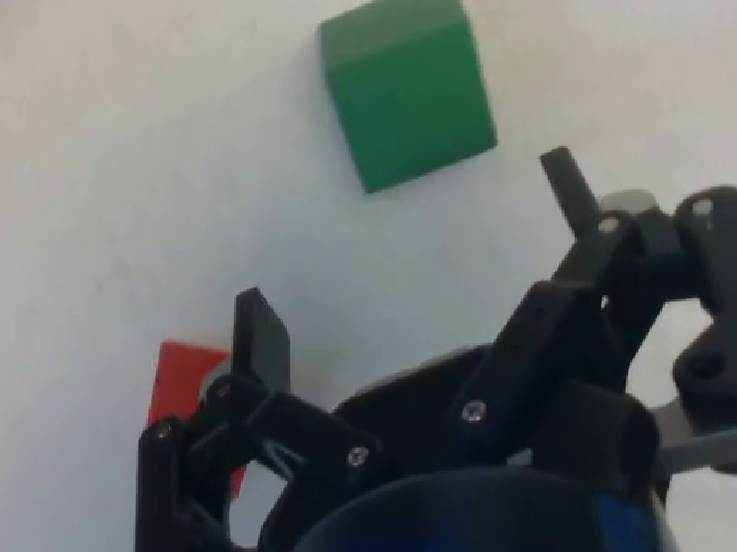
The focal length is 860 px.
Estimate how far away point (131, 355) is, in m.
0.419
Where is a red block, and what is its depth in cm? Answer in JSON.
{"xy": [178, 390], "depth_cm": 42.6}
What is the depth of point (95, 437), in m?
0.452
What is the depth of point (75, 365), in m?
0.422
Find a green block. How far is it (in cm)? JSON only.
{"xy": [408, 91], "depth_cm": 29.0}
